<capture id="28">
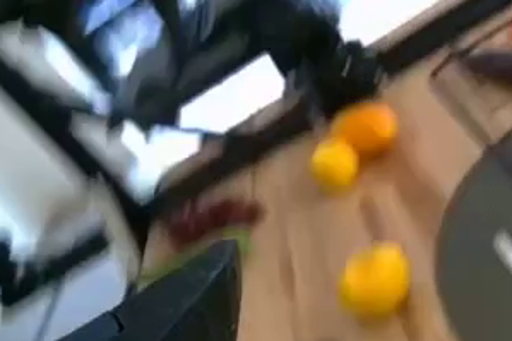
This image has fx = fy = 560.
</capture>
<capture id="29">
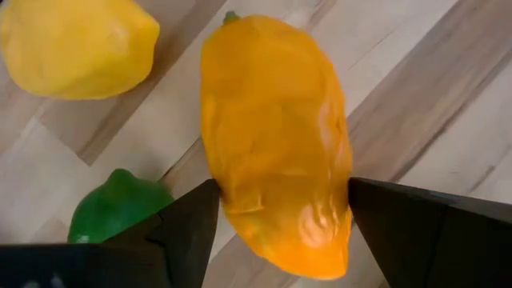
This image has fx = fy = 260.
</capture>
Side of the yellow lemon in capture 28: right.
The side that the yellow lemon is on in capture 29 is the left.
